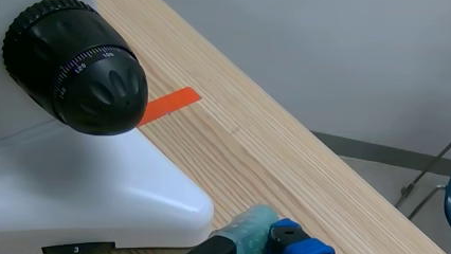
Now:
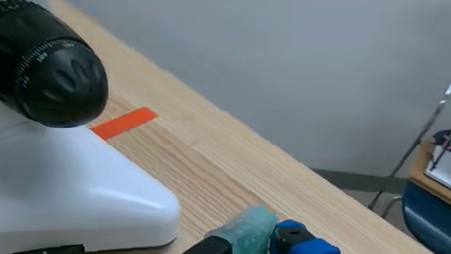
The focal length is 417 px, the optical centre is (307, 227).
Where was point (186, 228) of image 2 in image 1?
[218, 226]
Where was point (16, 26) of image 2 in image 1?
[57, 32]
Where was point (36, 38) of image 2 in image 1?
[76, 46]
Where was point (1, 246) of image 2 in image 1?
[36, 239]
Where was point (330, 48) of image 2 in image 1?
[392, 16]
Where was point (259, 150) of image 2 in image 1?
[302, 144]
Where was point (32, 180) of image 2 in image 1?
[68, 177]
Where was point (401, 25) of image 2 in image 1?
out of view
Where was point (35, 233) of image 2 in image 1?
[68, 230]
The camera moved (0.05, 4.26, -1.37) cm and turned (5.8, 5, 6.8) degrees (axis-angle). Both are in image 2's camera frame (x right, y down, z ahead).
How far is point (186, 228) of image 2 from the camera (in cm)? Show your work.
In image 1: (218, 226)
Lens distortion: small
With the camera's turn undone = (218, 226) rotated by (-5.8, -5, -6.8) degrees = (182, 282)
Parallax in y = 282 − 228 = 54 px
Pixels from centre = 282 − 227 = 55 px
Depth = (focal length × move down − pixels from centre × move ahead) / parallax = (417 × 4.26 − 55 × (-1.37)) / 54 = (1776.42 − (-75.35)) / 54 = 1851.77 / 54 = 34.3 cm
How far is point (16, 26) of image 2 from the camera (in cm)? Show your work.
In image 1: (57, 32)
Lens distortion: too large to triangulate
Depth ≈ 20.4 cm
